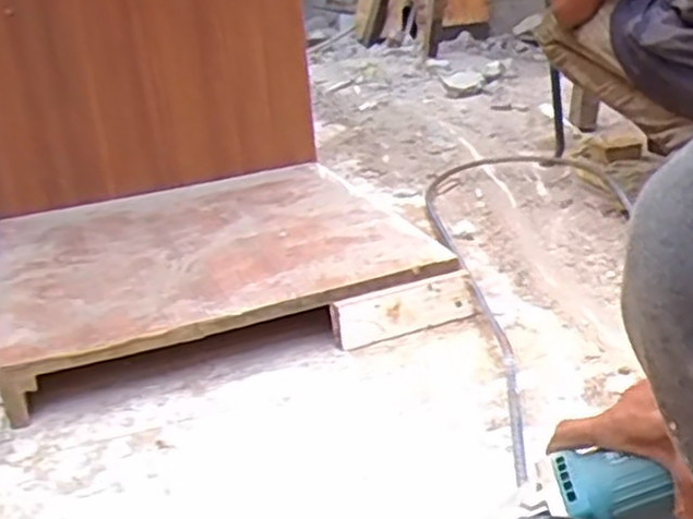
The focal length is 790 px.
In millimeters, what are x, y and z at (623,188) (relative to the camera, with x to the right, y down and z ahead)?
(516, -133, 1439)

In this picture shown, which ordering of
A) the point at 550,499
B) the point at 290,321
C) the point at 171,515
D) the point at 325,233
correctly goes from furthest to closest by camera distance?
the point at 325,233
the point at 290,321
the point at 171,515
the point at 550,499

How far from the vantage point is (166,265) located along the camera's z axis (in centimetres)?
110.2

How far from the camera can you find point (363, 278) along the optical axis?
100.4 cm

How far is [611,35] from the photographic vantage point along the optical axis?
128.3cm

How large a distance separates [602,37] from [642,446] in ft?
3.20

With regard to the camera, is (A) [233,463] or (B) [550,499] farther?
(A) [233,463]

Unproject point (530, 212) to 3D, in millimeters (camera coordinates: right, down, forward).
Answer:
(329, -85, 1386)

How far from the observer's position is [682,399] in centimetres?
28.7

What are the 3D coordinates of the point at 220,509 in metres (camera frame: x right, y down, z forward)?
(-0.116, 0.231, 0.731)

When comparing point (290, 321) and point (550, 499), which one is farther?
point (290, 321)

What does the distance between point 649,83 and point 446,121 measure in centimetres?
99.4

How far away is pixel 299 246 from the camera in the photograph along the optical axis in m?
1.12

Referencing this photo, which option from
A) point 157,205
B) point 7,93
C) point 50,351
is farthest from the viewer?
point 7,93

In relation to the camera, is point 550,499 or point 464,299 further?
point 464,299

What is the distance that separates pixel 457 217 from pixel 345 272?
42.5 cm

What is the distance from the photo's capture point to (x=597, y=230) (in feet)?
4.17

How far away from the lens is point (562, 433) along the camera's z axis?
0.52 metres

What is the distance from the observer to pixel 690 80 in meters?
1.07

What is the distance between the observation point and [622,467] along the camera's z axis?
488 mm

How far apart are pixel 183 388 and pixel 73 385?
122 mm

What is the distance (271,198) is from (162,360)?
1.489ft

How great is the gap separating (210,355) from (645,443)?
1.918 ft
